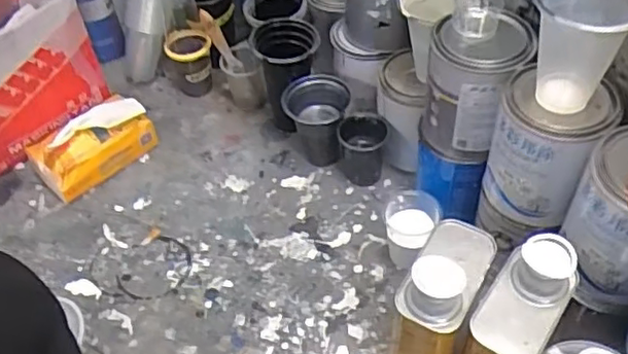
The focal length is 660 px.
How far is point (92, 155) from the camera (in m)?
0.900
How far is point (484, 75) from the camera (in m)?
0.677
